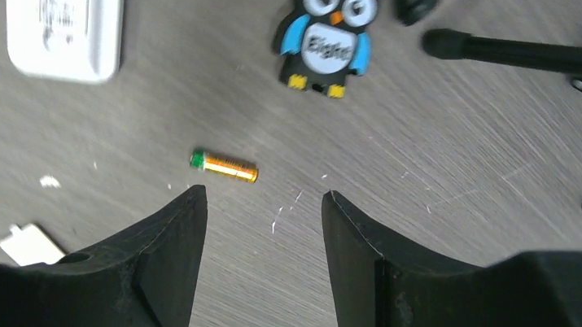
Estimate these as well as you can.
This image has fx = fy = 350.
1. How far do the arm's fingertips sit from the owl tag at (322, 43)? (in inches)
3.8 in
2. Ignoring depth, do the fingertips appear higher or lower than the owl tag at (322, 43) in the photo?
lower
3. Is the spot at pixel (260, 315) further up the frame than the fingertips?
no
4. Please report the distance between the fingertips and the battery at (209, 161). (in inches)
3.1 in
